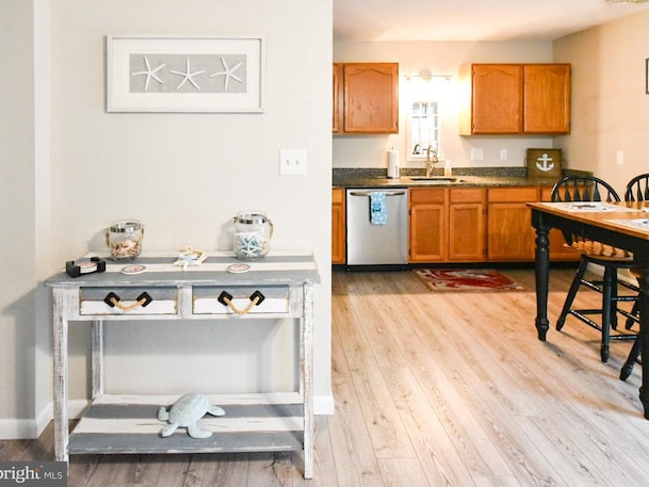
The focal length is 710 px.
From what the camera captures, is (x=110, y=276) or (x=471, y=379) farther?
(x=471, y=379)

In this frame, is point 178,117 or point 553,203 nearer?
point 178,117

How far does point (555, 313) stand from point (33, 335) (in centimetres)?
349

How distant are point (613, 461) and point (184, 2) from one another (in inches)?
98.3

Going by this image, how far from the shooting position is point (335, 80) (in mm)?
6738

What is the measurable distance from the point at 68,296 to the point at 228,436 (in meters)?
0.77

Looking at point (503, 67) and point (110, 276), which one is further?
point (503, 67)

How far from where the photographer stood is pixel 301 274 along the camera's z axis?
8.44ft

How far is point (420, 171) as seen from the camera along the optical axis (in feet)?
23.5

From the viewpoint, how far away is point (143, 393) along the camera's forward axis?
3052 millimetres

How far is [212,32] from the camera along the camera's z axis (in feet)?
9.62

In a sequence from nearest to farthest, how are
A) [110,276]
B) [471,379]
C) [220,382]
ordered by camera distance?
[110,276] < [220,382] < [471,379]

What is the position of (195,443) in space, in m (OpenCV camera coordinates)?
(-0.47, 0.73, 2.56)

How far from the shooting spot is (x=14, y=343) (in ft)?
9.45

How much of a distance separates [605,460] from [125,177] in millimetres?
2240

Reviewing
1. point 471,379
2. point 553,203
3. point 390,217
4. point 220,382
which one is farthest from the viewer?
point 390,217

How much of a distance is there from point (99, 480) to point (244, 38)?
180 cm

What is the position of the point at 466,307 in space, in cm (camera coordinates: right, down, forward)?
(104, 47, 519)

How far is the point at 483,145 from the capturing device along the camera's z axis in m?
7.15

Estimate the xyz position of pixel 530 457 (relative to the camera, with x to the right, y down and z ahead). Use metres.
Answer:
(0.80, 0.83, 2.74)

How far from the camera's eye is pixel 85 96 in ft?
9.63

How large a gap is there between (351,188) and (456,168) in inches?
55.5

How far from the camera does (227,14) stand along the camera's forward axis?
2.93 metres
